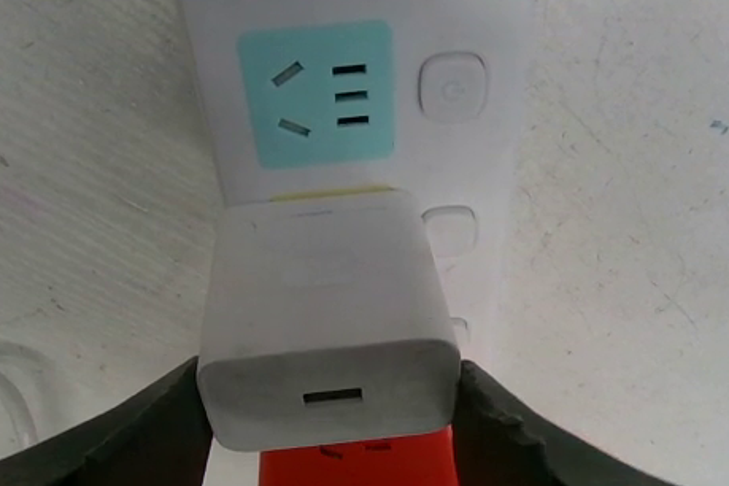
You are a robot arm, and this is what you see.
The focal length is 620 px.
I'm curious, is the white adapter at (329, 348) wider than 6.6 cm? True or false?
False.

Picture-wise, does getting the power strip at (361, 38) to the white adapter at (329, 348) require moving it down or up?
down

